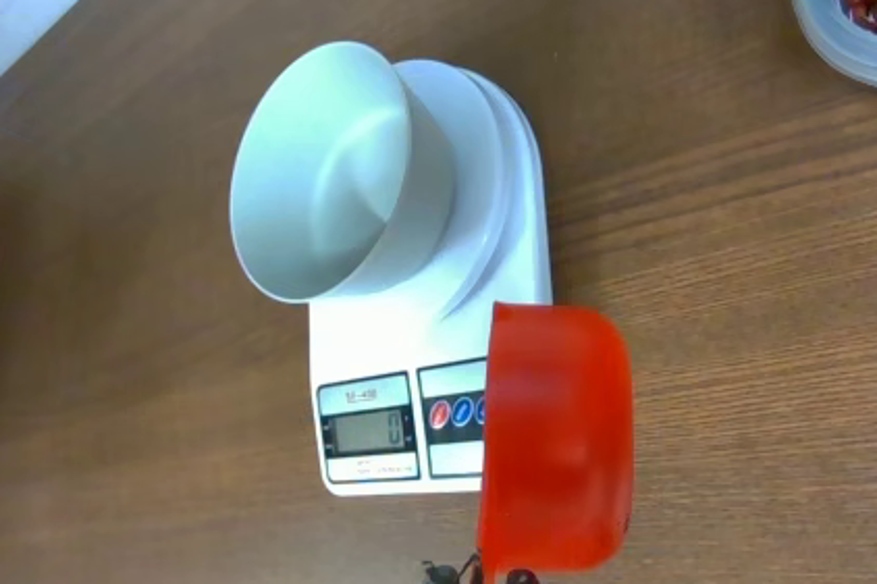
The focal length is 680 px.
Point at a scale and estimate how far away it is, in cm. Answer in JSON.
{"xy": [400, 341], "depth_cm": 34.9}
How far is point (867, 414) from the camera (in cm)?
24.8
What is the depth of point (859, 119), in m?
0.259
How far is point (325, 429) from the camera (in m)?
0.380
